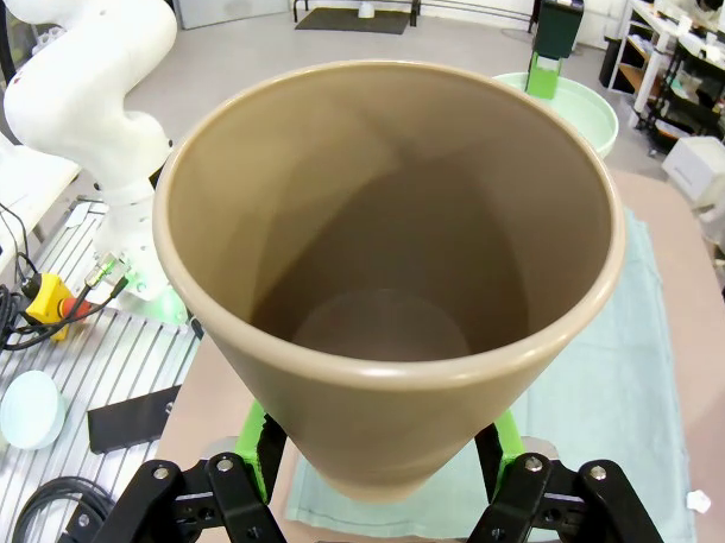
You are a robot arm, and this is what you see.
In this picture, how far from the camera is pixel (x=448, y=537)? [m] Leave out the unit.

0.269

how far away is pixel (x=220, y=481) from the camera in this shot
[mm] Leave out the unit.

89

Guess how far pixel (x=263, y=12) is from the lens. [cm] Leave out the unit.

341.8

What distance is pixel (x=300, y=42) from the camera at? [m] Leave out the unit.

2.936

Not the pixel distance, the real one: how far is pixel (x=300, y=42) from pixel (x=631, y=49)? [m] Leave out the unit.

2.396

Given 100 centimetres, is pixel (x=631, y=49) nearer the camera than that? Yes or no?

no

